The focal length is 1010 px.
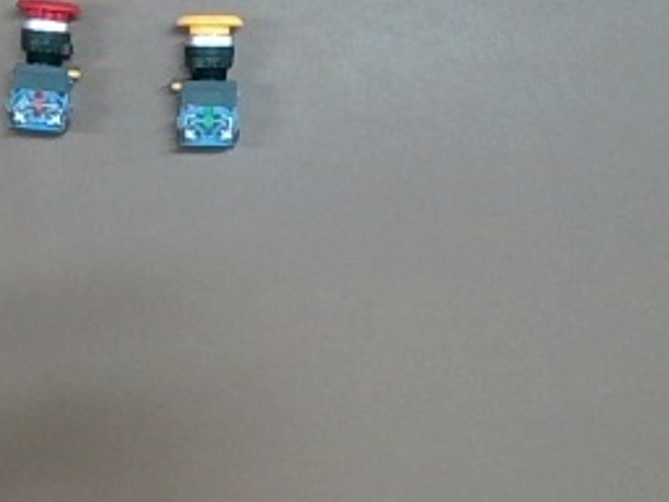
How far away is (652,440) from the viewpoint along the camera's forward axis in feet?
2.17

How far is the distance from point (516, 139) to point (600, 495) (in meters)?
0.23

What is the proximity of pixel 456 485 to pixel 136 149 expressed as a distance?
286 mm

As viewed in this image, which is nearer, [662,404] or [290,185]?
[290,185]

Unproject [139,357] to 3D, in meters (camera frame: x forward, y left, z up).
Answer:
(0.616, 0.121, -0.066)

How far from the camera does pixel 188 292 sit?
615 mm

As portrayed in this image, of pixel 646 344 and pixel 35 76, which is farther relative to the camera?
pixel 646 344

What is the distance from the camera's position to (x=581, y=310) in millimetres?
647

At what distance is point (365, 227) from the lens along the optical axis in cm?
62.4

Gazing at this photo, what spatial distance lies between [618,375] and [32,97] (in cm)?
39.2

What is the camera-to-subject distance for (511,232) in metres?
0.64

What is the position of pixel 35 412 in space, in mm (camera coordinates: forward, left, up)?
(611, 186, -101)

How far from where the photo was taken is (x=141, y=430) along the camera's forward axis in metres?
0.62

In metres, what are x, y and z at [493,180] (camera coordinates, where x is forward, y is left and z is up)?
(0.631, -0.093, 0.043)

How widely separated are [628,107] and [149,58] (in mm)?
288

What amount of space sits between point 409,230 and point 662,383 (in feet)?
0.59

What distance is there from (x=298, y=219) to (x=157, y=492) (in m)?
0.19

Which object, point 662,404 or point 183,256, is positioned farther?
point 662,404

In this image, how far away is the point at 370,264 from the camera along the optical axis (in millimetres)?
627

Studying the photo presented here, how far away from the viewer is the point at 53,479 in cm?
61.8

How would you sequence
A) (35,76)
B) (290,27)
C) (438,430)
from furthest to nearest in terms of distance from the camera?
(438,430) → (290,27) → (35,76)

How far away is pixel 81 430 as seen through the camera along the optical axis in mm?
617

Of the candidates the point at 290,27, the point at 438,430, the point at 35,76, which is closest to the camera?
the point at 35,76
